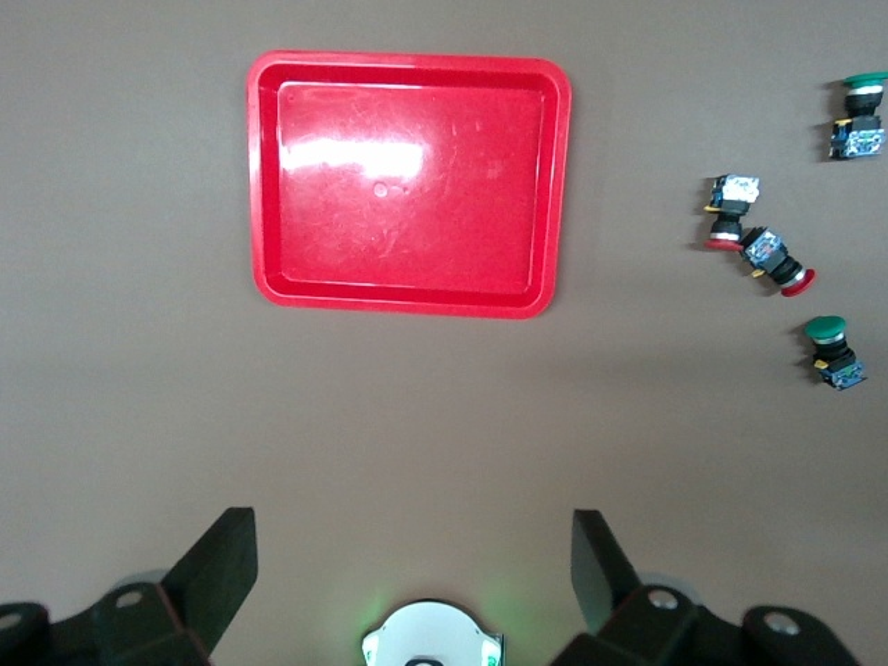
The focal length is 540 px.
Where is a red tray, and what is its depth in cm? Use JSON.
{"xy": [408, 172], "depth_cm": 58.9}
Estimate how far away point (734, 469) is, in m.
0.66
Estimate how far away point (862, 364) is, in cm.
61.8
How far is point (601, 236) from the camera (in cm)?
59.8
